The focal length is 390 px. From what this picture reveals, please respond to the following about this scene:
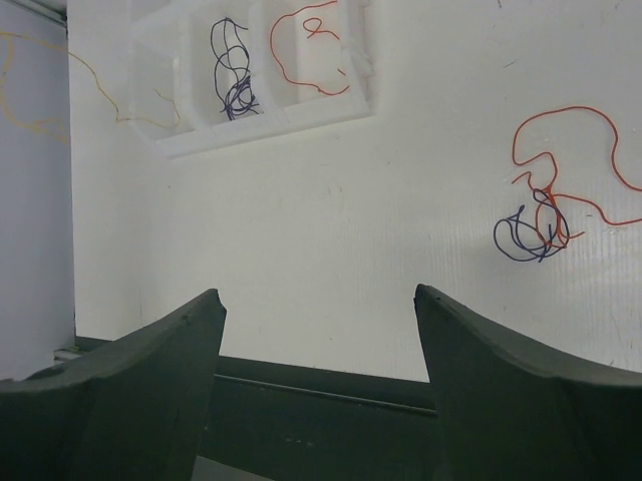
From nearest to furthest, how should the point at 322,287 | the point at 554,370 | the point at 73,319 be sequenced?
the point at 554,370 < the point at 322,287 < the point at 73,319

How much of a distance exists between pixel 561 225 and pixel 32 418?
433 mm

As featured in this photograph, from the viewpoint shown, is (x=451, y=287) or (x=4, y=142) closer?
(x=451, y=287)

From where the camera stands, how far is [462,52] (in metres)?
0.43

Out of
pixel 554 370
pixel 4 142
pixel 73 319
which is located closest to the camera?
pixel 554 370

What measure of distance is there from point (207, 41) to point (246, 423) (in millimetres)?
549

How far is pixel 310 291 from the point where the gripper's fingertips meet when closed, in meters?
0.38

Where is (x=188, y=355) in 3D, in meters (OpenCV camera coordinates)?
(-0.037, 0.030, 0.108)

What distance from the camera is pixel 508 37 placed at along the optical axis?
40.5 cm

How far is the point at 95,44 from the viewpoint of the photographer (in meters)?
0.75

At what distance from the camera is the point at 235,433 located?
0.58 m

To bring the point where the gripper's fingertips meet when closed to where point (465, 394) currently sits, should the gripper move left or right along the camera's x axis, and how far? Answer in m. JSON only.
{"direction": "right", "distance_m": 0.038}

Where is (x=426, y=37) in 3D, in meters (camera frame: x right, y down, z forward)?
(0.120, -0.239, 0.445)

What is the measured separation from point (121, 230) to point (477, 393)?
0.75 m

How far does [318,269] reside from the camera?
0.52 m

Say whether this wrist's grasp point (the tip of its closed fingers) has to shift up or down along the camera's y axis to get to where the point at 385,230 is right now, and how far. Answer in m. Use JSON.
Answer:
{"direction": "up", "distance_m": 0.036}

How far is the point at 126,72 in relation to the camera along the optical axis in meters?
0.71

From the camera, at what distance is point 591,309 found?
0.37 m

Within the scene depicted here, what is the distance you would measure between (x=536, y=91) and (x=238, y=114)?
383 mm

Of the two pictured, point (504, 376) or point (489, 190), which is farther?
point (489, 190)

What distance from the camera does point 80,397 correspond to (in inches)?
2.40

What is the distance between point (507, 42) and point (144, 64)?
512 mm

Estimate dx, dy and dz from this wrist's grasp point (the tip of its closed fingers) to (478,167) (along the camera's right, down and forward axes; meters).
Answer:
(0.170, -0.102, 0.270)

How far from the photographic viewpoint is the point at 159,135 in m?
0.62

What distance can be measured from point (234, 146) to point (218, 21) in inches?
6.80

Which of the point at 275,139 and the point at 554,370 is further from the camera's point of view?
the point at 275,139

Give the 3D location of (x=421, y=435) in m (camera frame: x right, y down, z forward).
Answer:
(0.114, 0.218, 0.447)
